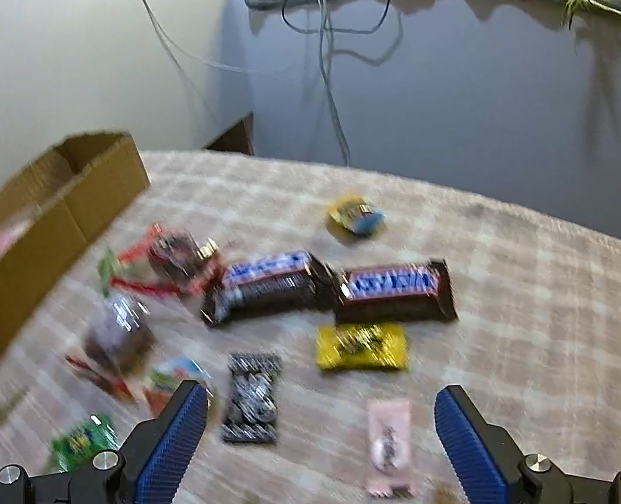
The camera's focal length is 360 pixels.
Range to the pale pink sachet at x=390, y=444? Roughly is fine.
15 cm
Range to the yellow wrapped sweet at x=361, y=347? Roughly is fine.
19 cm
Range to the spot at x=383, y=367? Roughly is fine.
18 cm
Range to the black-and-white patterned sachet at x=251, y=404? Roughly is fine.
17 cm
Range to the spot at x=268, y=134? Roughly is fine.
84 cm
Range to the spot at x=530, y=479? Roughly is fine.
6 cm
